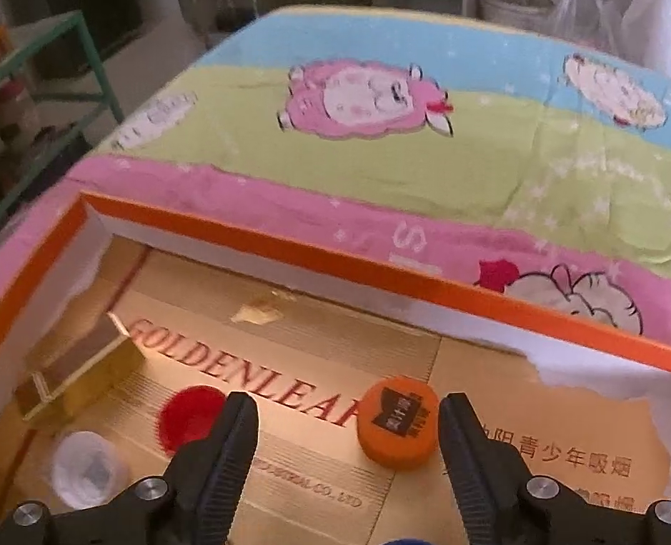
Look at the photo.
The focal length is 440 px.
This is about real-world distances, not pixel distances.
Operator: how far apart point (184, 186) and point (441, 378)
Roughly is fine.
Robot: 18cm
Operator: Which sits in front relative to the camera, point (441, 378) or point (184, 186)?
Robot: point (441, 378)
Operator: Estimate, in the real 3D scene, the distance from point (180, 329) to point (564, 531). Roughly is fine.
Robot: 16cm
Operator: Measure point (532, 379) to point (76, 19), straight line. Roughly is fine.
Robot: 158cm
